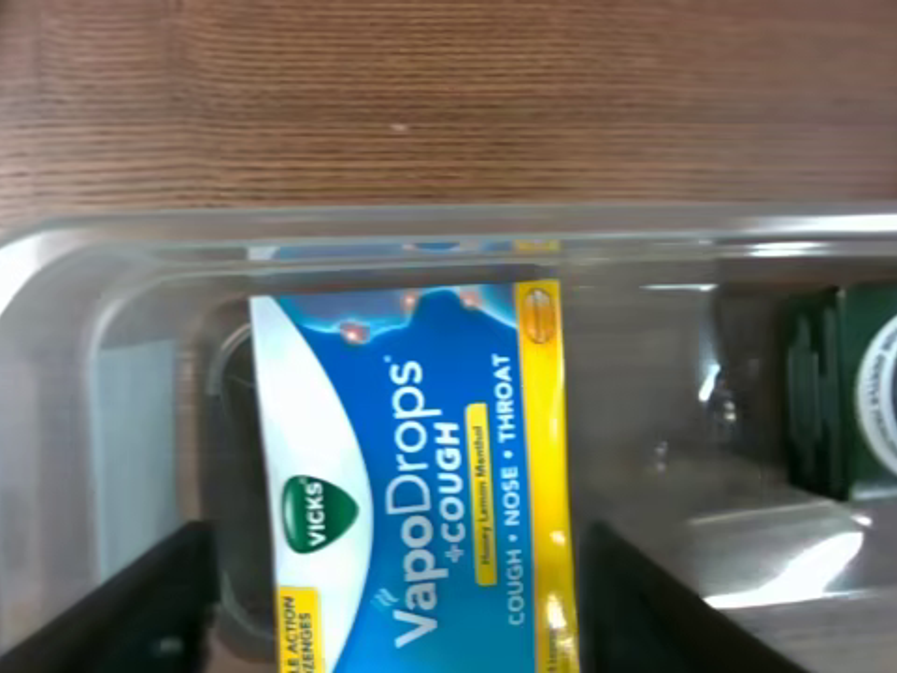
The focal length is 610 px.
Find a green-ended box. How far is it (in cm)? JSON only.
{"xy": [888, 343], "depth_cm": 17.1}
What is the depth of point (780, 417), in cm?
20.1
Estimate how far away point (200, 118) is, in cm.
17.8
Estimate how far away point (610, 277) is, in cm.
19.4
